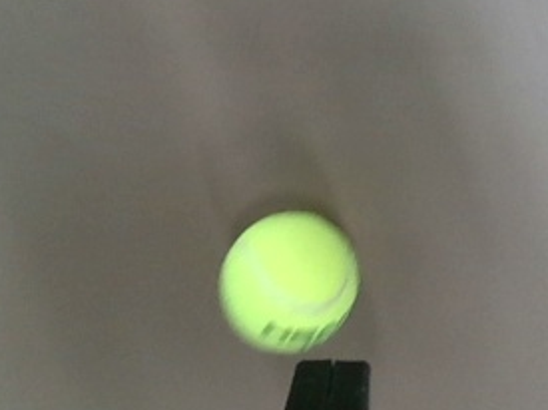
distance from camera to point x=124, y=391? (in cm) Return JSON.
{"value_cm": 47.0}
Work out how far the ball seen at x=287, y=283 is from the camera's viewpoint. (in cm) Return JSON.
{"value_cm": 35.2}
Given point x=421, y=128 and point x=110, y=347, return the one farther from the camera. Return JSON.
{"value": "point x=110, y=347"}
Which sits in front relative to the camera, point x=114, y=365 or point x=307, y=136? Return JSON.
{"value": "point x=307, y=136"}
How far away does point x=12, y=269 sit from the point where this was shot? (in cm) Return JSON.
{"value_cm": 47.1}
